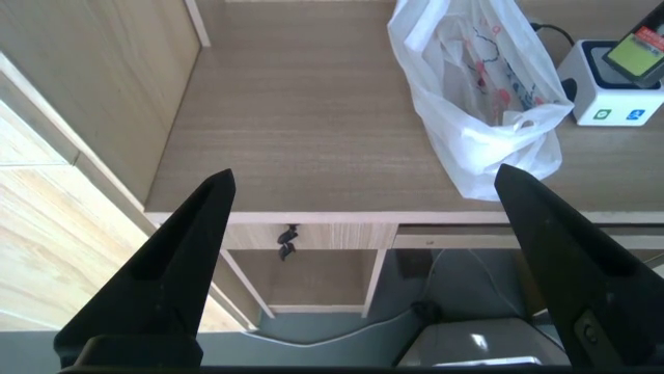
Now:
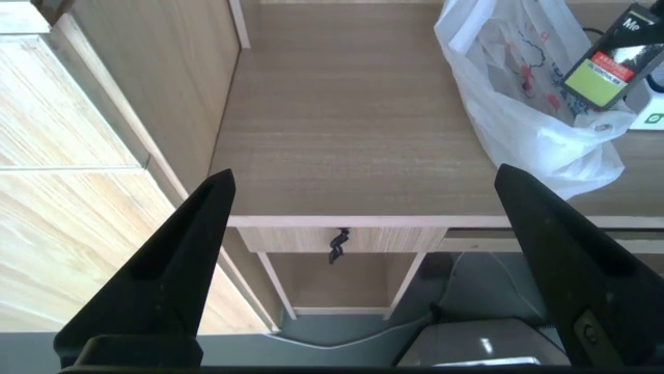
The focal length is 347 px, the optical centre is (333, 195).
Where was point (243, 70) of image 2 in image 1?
[201, 68]
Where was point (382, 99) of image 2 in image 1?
[337, 96]
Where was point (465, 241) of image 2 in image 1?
[419, 238]
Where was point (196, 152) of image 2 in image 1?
[140, 149]
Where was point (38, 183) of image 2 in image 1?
out of view
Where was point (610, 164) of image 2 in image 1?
[547, 159]
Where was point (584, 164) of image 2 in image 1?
[518, 160]
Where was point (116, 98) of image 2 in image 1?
[30, 94]
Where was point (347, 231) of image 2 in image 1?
[294, 227]
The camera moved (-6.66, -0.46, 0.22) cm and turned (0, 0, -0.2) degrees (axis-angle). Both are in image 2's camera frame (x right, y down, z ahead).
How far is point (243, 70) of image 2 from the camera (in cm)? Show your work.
Match in image 1: (201, 68)
Lens distortion: small
Without the rotation = (201, 68) rotated by (0, 0, 0.2) degrees = (201, 68)
Parallax in x = 201 - 243 = -42 px
Pixels from centre = 201 - 333 = -132 px
Depth = (focal length · move right - pixels from centre · move ahead) / parallax = (347 · (-6.66) - (-132) · 0.22) / (-42) = (-2311.02 - (-29.04)) / (-42) = -2281.98 / (-42) = 54.3 cm
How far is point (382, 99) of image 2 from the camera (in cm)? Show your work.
Match in image 1: (337, 96)
Lens distortion: small
Without the rotation = (337, 96) rotated by (0, 0, 0.2) degrees = (337, 96)
Parallax in x = 337 - 382 = -45 px
Pixels from centre = 337 - 333 = 4 px
Depth = (focal length · move right - pixels from centre · move ahead) / parallax = (347 · (-6.66) - 4 · 0.22) / (-45) = (-2311.02 - 0.88) / (-45) = -2311.9 / (-45) = 51.4 cm
